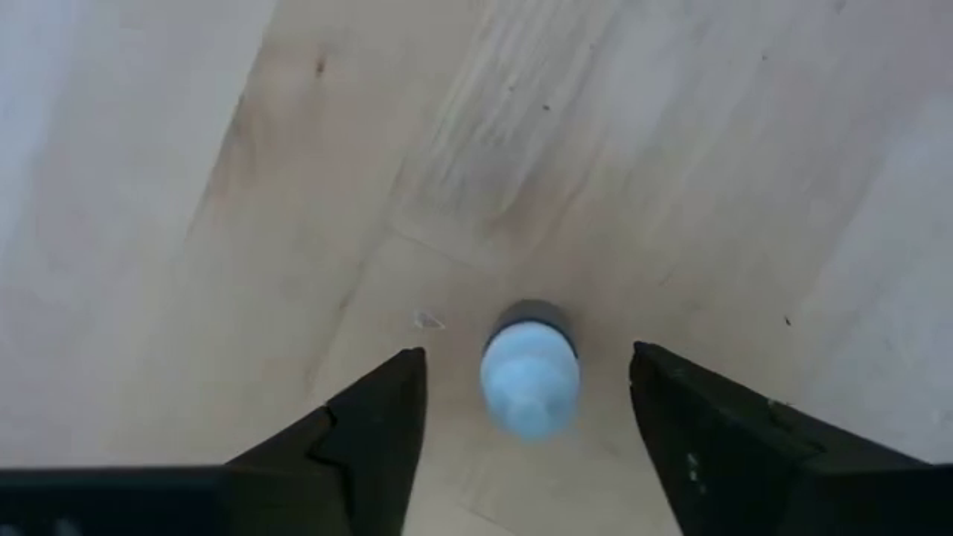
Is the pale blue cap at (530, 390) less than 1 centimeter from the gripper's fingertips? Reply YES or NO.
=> NO
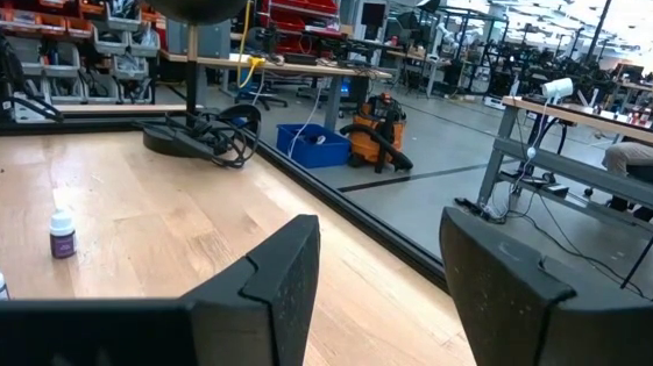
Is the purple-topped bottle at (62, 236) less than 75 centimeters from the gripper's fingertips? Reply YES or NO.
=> YES
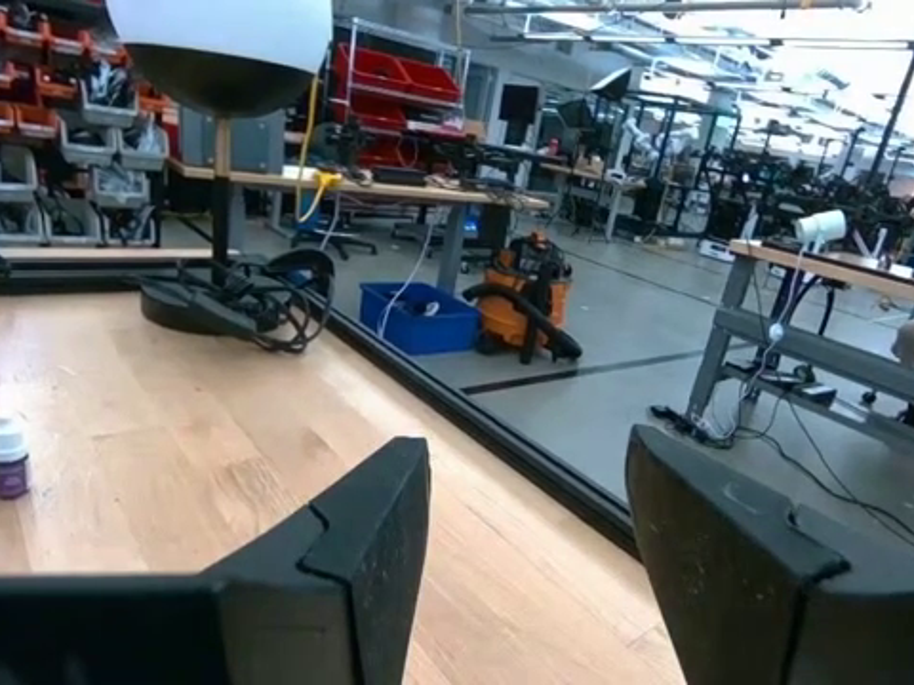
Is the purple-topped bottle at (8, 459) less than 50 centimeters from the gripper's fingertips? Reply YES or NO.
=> YES
